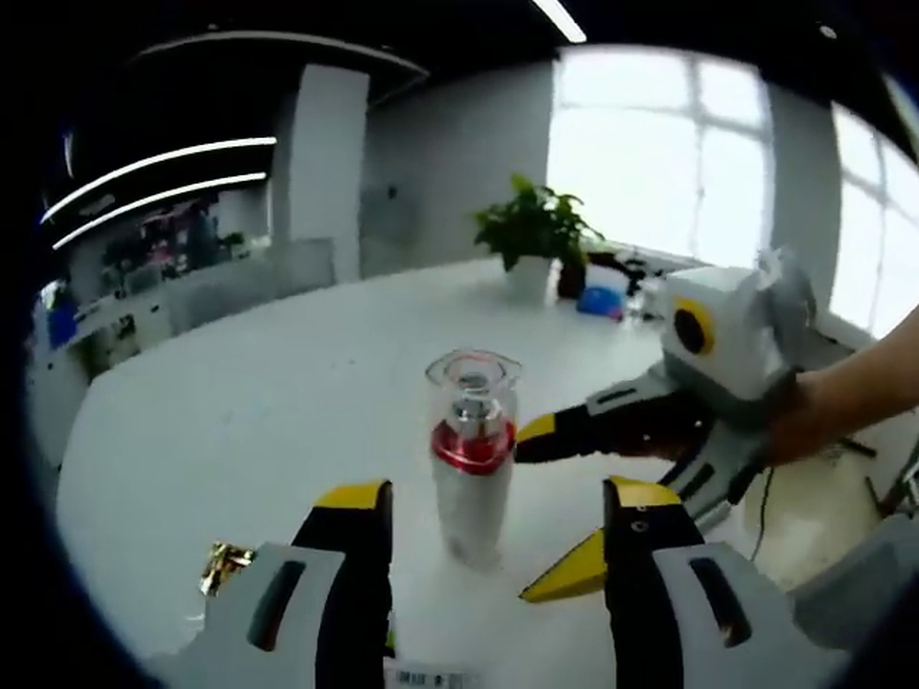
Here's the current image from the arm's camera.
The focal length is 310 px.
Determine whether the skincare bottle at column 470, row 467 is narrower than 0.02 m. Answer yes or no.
no

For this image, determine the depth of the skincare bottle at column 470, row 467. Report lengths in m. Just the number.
0.141

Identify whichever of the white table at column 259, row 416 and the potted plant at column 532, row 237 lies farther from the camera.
potted plant

